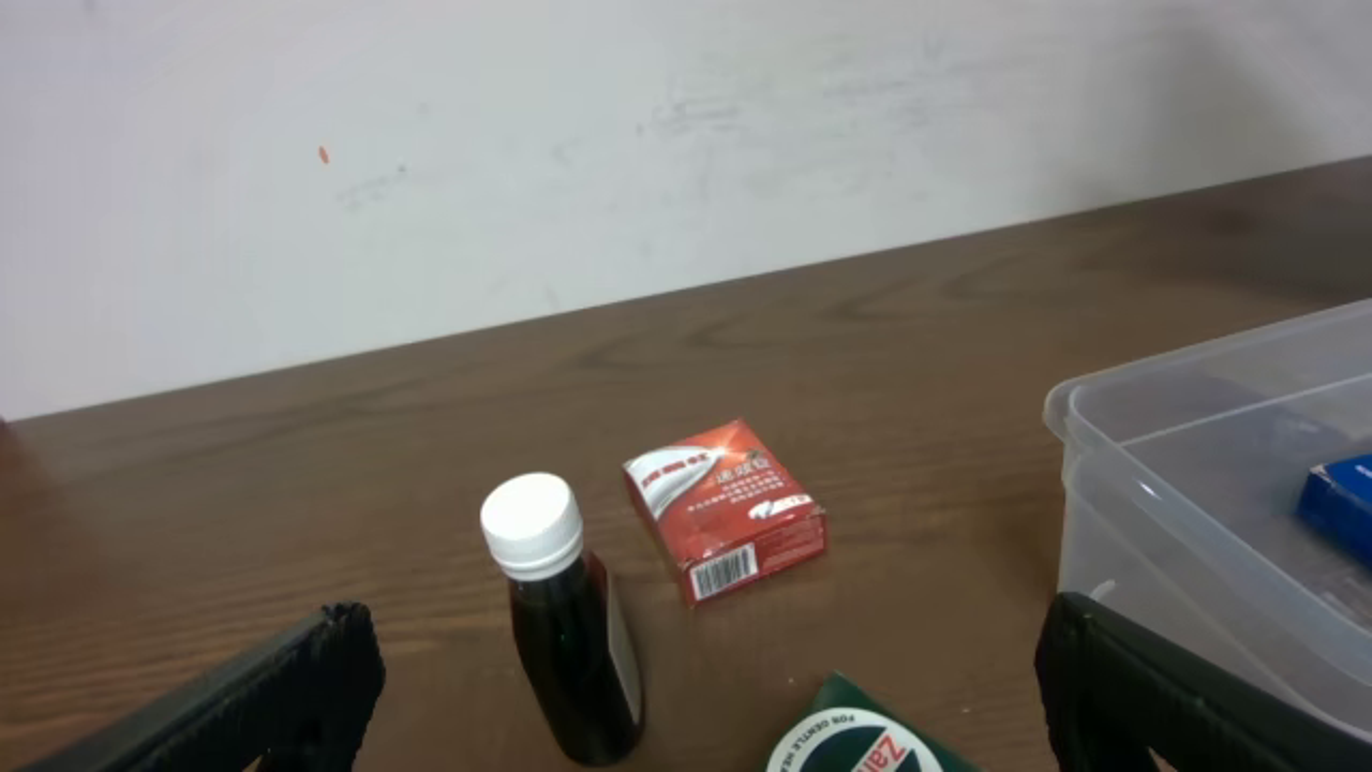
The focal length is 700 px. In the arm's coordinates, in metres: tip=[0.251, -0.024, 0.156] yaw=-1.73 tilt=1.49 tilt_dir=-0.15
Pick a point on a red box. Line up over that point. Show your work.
Red box: pixel (736, 517)
Going straight down, the gripper lands: below the picture
Error right in the picture ~ 0.002 m
Error up in the picture ~ 0.177 m
Picture right, in the arm's axes = (cos(yaw), sin(yaw)) = (cos(-1.73), sin(-1.73)) = (-0.159, -0.987)
Picture up, in the arm's axes = (-sin(yaw), cos(yaw)) = (0.987, -0.159)
Move = error right * picture right + error up * picture up = 0.002 * (-0.159, -0.987) + 0.177 * (0.987, -0.159) = (0.174, -0.030) m
Target = tip + move = (0.251, -0.024) + (0.174, -0.030) = (0.425, -0.054) m
Distance to move = sqrt(0.174**2 + (-0.030)**2) = 0.177 m
Lined up already (within 0.02 m)? 0.177 >= 0.02, so no
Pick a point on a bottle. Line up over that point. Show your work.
Bottle: pixel (573, 644)
Going straight down, the gripper lands: below the picture
Error right in the picture ~ -0.053 m
Error up in the picture ~ 0.091 m
Picture right, in the arm's axes = (cos(yaw), sin(yaw)) = (cos(-1.73), sin(-1.73)) = (-0.159, -0.987)
Picture up, in the arm's axes = (-sin(yaw), cos(yaw)) = (0.987, -0.159)
Move = error right * picture right + error up * picture up = -0.053 * (-0.159, -0.987) + 0.091 * (0.987, -0.159) = (0.098, 0.038) m
Target = tip + move = (0.251, -0.024) + (0.098, 0.038) = (0.349, 0.014) m
Distance to move = sqrt(0.098**2 + 0.038**2) = 0.105 m
Lined up already (within 0.02 m)? 0.105 >= 0.02, so no
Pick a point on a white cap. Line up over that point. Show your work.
White cap: pixel (530, 515)
Going straight down, the gripper lands: below the picture
Error right in the picture ~ -0.059 m
Error up in the picture ~ 0.104 m
Picture right, in the arm's axes = (cos(yaw), sin(yaw)) = (cos(-1.73), sin(-1.73)) = (-0.159, -0.987)
Picture up, in the arm's axes = (-sin(yaw), cos(yaw)) = (0.987, -0.159)
Move = error right * picture right + error up * picture up = -0.059 * (-0.159, -0.987) + 0.104 * (0.987, -0.159) = (0.112, 0.042) m
Target = tip + move = (0.251, -0.024) + (0.112, 0.042) = (0.363, 0.018) m
Distance to move = sqrt(0.112**2 + 0.042**2) = 0.120 m
Lined up already (within 0.02 m)? 0.120 >= 0.02, so no
